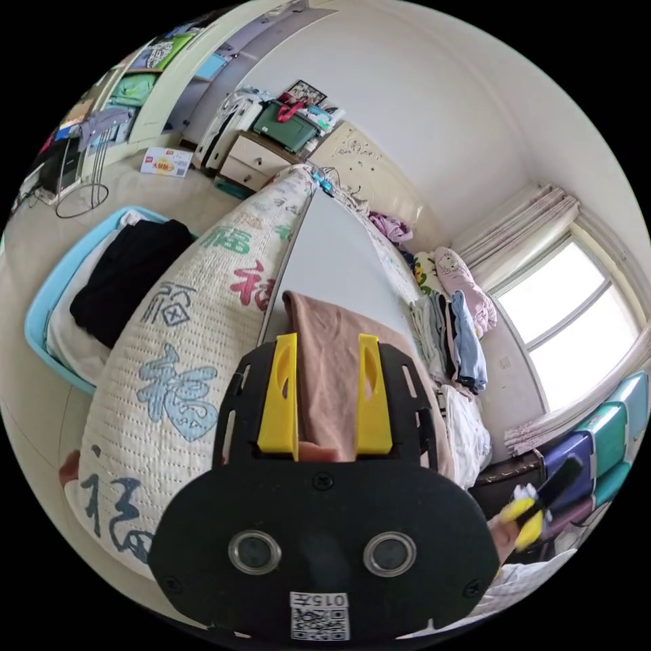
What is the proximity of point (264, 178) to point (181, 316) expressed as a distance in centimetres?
144.4

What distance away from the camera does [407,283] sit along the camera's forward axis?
112.5 centimetres

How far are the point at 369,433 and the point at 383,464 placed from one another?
1.6cm

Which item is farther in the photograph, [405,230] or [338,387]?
[405,230]

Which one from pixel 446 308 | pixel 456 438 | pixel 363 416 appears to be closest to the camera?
pixel 363 416

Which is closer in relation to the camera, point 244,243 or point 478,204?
point 244,243

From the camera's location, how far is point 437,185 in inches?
58.57

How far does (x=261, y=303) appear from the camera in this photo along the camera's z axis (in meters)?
0.265

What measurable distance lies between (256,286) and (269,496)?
0.280 meters

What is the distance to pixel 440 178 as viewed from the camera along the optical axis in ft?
4.625

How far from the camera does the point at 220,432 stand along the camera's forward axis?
63 mm

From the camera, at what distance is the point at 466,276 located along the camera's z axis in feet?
4.067

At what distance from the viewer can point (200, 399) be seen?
0.147 meters

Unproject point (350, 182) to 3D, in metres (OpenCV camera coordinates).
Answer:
(0.202, -1.347, 1.411)

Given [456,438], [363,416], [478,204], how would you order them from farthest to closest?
[478,204] > [456,438] > [363,416]

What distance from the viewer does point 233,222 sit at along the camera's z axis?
1.095ft

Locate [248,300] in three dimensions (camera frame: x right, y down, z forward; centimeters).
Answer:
(-11.3, -4.3, 25.1)

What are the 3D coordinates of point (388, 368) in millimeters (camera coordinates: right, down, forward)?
(30, 19, 92)

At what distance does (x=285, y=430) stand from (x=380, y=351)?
0.064m

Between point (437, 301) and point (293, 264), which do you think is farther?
point (437, 301)

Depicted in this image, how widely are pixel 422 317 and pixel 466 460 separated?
568mm

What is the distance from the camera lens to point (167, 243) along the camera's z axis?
34.2 centimetres

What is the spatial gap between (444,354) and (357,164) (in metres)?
1.792
